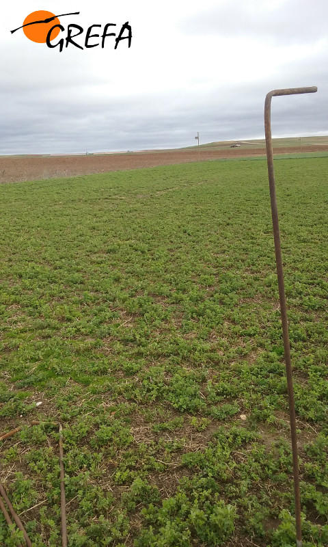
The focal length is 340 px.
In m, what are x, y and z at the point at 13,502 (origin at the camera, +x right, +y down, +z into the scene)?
(-1.31, 1.98, 2.98)

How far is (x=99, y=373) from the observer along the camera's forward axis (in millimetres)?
4699

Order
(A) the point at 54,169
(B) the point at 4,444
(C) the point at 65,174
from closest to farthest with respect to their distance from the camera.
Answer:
(B) the point at 4,444 → (C) the point at 65,174 → (A) the point at 54,169

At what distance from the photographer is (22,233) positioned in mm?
11438

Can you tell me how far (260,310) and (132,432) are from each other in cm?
348

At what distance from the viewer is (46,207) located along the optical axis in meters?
15.5

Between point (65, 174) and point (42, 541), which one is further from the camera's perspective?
point (65, 174)

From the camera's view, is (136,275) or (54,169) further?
(54,169)

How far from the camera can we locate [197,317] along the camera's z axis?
612 centimetres

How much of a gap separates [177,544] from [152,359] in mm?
2507

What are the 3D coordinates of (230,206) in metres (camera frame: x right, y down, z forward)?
(2.85, -2.88, 14.71)

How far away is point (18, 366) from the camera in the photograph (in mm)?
4812

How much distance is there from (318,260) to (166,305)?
4.24m

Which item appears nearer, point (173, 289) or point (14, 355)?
point (14, 355)

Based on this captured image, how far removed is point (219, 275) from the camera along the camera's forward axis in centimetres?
785

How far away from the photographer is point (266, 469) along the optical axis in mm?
3184

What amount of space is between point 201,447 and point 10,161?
53609 mm

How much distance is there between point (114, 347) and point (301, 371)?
269cm

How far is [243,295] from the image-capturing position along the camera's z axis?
6883 millimetres

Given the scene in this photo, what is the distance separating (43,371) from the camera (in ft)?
15.6

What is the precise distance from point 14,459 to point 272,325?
4.18 metres

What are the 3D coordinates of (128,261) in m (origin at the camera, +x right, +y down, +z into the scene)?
(-0.94, -0.31, 9.02)

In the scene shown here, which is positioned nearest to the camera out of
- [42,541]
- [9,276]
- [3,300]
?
[42,541]
